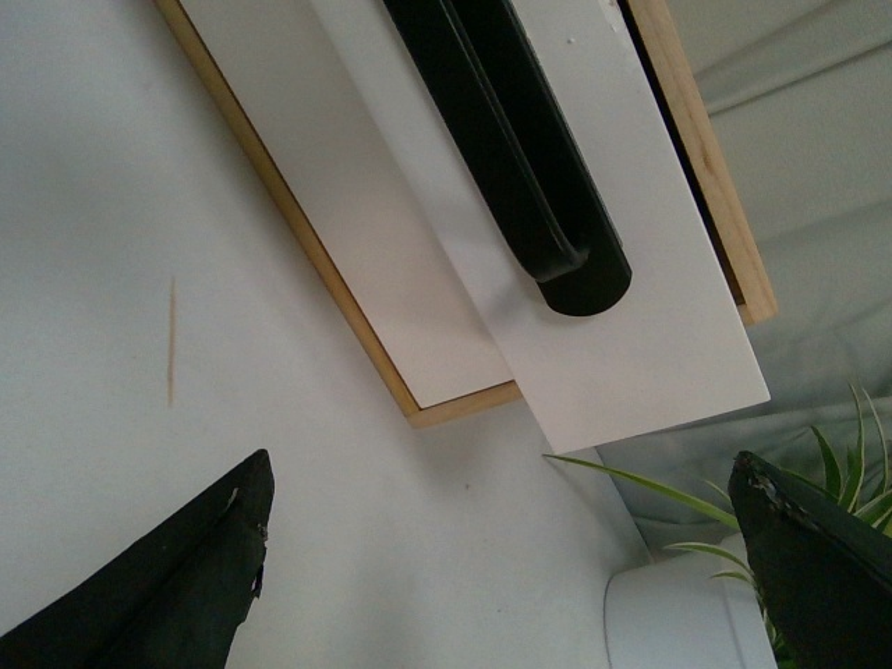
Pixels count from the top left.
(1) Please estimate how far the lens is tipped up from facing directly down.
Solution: 62 degrees.
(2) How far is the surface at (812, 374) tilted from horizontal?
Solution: 82 degrees.
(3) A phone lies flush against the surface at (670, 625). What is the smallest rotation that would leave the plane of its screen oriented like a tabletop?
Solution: 81 degrees.
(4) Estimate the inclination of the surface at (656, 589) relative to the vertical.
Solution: 8 degrees.
